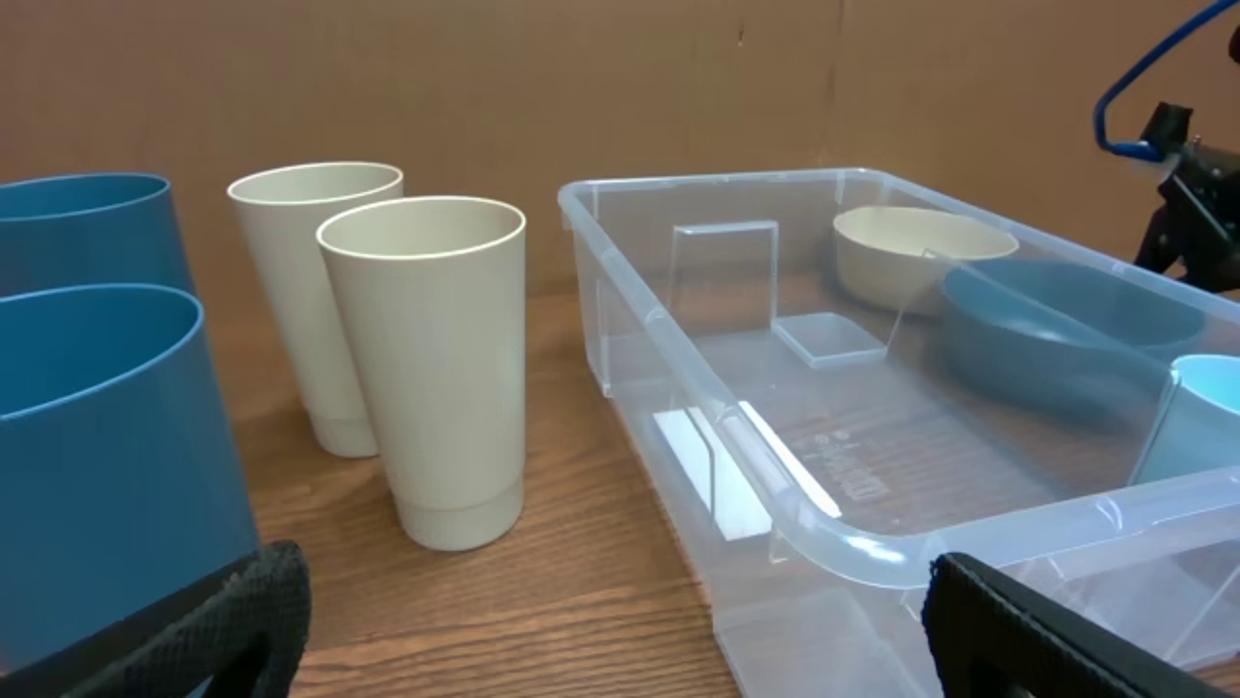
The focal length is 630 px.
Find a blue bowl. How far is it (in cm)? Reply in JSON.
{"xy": [1066, 340], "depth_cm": 37.4}
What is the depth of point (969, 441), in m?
0.419
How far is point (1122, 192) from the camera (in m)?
0.752
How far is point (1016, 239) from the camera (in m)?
0.406
